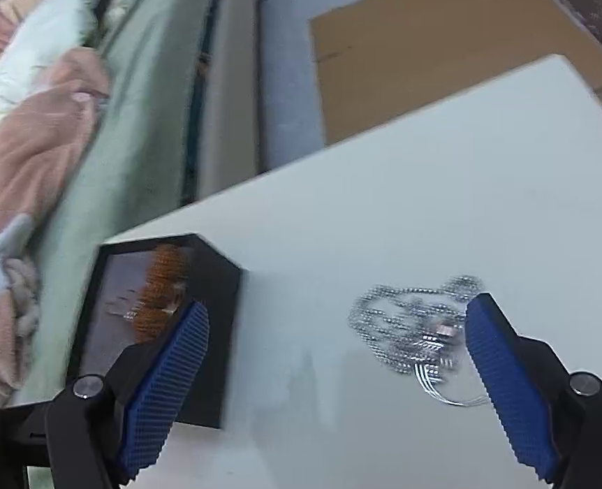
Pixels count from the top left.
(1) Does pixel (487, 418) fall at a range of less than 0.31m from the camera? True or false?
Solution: true
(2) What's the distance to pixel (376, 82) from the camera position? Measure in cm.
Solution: About 97.6cm.
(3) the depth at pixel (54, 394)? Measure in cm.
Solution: 34.9cm.
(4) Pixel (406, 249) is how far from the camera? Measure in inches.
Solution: I'd say 10.1in.
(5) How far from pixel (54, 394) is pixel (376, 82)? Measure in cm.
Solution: Roughly 92.8cm.
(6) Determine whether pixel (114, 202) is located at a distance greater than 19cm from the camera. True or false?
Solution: true
